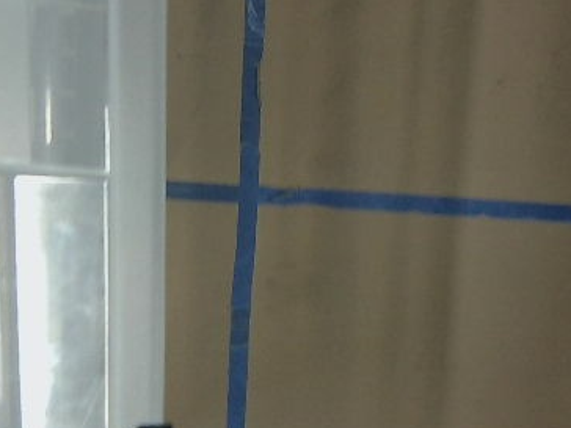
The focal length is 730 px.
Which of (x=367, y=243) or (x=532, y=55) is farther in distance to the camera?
(x=367, y=243)

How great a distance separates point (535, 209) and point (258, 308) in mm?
156

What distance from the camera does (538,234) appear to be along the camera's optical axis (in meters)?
0.378

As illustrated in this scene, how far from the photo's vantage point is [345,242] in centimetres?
38.4

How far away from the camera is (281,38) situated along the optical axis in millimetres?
361

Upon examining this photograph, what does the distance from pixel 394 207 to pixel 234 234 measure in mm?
85

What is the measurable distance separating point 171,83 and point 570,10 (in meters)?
0.203

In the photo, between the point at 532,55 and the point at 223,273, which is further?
the point at 223,273

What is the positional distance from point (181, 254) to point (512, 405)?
0.199m

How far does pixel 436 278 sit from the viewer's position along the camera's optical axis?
0.386 meters

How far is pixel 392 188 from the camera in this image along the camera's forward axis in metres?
0.376

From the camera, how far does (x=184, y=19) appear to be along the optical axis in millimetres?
361

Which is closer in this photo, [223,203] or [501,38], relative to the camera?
[501,38]

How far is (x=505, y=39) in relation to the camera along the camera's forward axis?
1.167 feet

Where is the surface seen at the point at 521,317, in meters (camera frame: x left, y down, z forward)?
(-0.127, 0.056, 0.389)

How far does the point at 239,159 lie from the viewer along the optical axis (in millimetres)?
376

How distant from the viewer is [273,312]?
0.395m

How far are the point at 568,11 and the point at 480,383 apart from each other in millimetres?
203

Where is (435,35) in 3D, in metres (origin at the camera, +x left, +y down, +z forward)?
(-0.075, -0.089, 0.357)

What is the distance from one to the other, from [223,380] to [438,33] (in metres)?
0.216

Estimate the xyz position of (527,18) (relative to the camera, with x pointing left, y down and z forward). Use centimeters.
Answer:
(-12.1, -9.8, 35.2)
